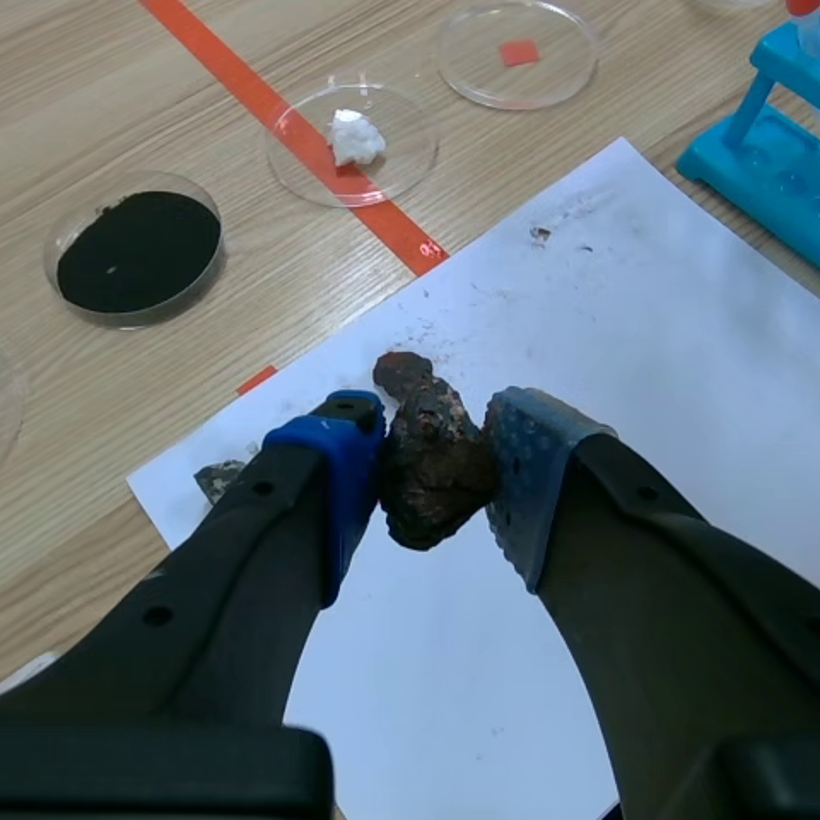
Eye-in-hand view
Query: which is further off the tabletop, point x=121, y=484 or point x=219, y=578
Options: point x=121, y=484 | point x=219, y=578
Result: point x=219, y=578
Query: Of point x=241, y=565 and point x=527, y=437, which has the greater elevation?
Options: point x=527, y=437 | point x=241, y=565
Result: point x=241, y=565
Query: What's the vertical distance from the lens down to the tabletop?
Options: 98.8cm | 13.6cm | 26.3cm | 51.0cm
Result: 26.3cm
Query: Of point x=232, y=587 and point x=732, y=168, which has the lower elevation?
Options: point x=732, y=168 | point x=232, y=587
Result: point x=732, y=168
